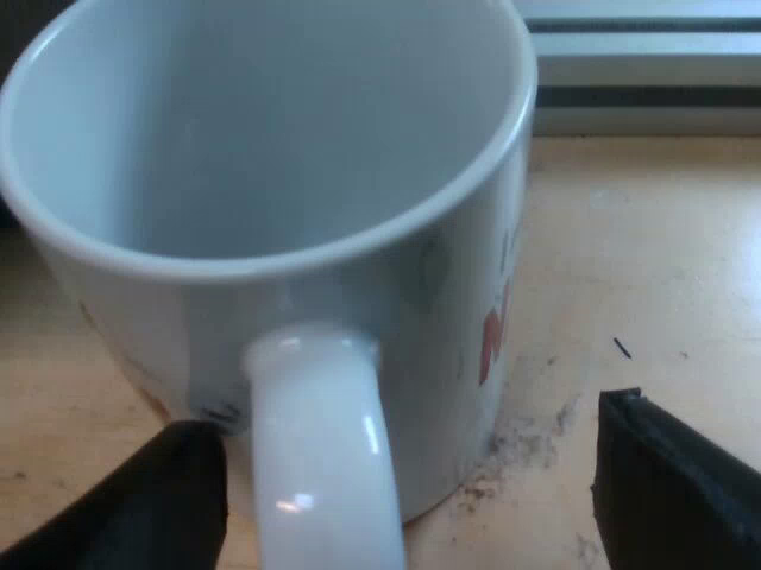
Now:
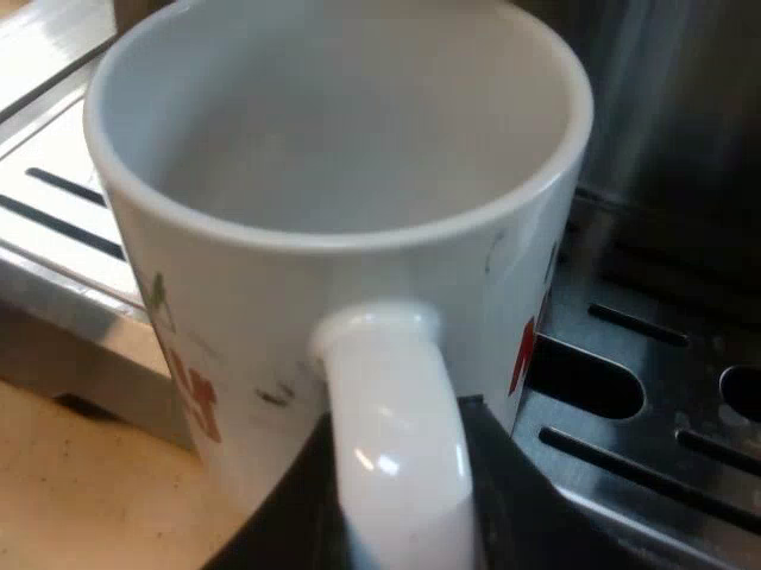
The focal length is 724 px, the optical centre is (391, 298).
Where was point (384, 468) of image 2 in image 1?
moved
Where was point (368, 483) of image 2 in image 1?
moved
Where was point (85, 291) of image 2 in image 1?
out of view
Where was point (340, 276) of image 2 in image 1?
moved
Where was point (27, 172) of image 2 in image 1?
out of view
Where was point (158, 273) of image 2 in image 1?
moved
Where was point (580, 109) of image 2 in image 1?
moved
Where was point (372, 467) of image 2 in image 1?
moved
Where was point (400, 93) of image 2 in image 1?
out of view
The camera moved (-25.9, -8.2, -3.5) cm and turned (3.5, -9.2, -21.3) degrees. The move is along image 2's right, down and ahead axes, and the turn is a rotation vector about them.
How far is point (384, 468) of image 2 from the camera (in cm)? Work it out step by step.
Same point in image 1: it moved, so can't triangulate
Depth by eye ≈ 8.4 cm
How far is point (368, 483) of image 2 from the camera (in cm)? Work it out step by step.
Same point in image 1: it moved, so can't triangulate
Depth by eye ≈ 8.3 cm
